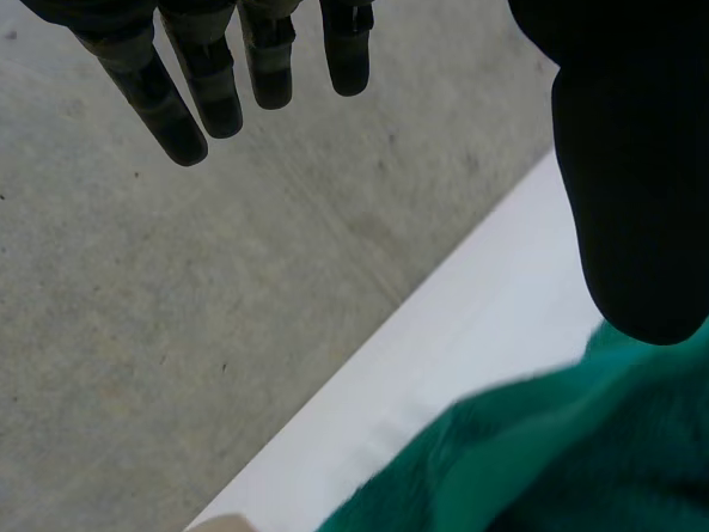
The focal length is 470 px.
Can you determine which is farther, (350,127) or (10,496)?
(350,127)

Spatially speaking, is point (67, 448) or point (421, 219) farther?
point (421, 219)

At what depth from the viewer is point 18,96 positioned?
1.538 feet

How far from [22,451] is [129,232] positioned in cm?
23.9

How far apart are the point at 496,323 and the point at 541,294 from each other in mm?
47

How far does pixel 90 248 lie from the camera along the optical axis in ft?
1.597

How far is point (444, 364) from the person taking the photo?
43.9 centimetres

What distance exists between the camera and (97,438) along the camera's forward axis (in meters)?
0.483

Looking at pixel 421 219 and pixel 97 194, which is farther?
pixel 421 219

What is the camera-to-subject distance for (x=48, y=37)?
480 millimetres

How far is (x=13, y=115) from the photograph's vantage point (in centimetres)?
46.7

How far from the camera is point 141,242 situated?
504 millimetres

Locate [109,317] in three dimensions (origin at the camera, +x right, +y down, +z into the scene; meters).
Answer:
(-0.256, 0.054, 0.491)

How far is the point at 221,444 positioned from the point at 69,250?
0.861ft

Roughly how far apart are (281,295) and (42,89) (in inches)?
12.71

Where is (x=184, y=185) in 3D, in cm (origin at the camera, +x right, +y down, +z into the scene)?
(-18.8, -8.9, 52.2)

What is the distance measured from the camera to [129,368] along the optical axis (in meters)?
0.496

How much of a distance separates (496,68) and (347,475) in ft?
1.912

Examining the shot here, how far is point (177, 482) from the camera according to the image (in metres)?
0.509

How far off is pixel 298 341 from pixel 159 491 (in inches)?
8.60

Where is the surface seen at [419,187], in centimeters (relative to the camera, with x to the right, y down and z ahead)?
(8.6, -10.5, 62.7)
